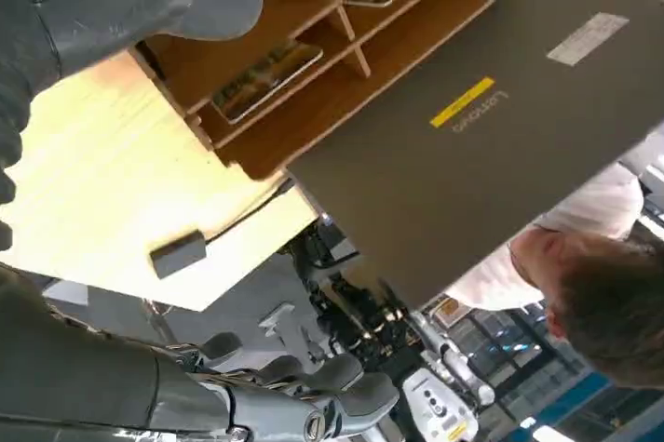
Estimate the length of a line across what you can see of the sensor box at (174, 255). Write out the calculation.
True span ~ 7.1 cm
Edge pixels: (154, 266), (206, 241)
Span in the image = sqrt((206 - 154)**2 + (266 - 241)**2) = 58 px
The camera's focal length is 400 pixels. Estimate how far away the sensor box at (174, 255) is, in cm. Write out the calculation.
Depth = focal length * true span / span in the image = 400 * 7.1 / 58 = 49.0 cm
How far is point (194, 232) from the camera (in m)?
0.516
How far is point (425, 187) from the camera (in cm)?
37.9
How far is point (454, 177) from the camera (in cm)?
37.1
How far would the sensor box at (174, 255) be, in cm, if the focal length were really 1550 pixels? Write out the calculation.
Depth = focal length * true span / span in the image = 1550 * 7.1 / 58 = 189.7 cm
